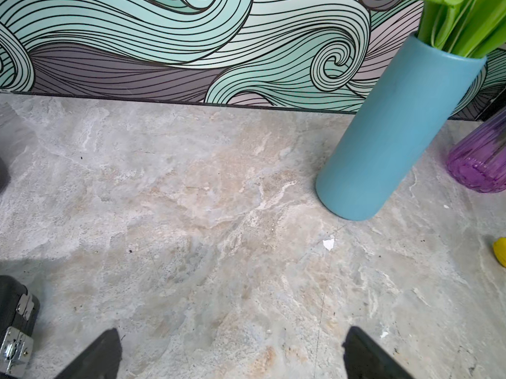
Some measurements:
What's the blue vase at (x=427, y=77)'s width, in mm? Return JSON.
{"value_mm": 84}
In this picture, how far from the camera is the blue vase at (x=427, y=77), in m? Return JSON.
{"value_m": 0.234}
